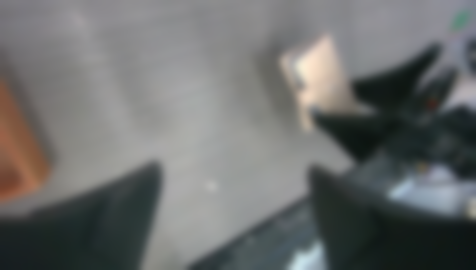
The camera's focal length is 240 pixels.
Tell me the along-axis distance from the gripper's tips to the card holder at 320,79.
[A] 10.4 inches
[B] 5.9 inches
[B] 5.9 inches

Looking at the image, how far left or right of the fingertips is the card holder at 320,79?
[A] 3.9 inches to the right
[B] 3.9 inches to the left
[A] 3.9 inches to the right

